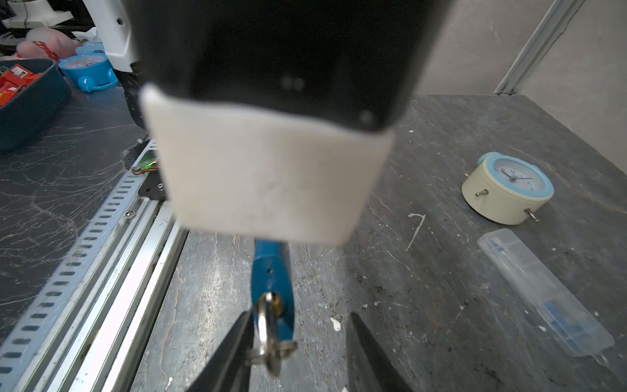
Question: quick check: the spot at pixel (354,259) or the spot at pixel (287,317) closer to cam?
Answer: the spot at pixel (287,317)

Question: Compared to the spot at pixel (497,280), how much farther from the lens is the spot at pixel (92,155)?
Answer: ~13.1 cm

Question: Please tell me the depth of the spot at pixel (198,295) as seen from the camera.
Answer: ~25.0 cm

Question: Let me know the depth of the spot at pixel (83,210).
Answer: ~31.8 cm

Question: i need the depth for the spot at pixel (380,328)
Answer: ~23.0 cm

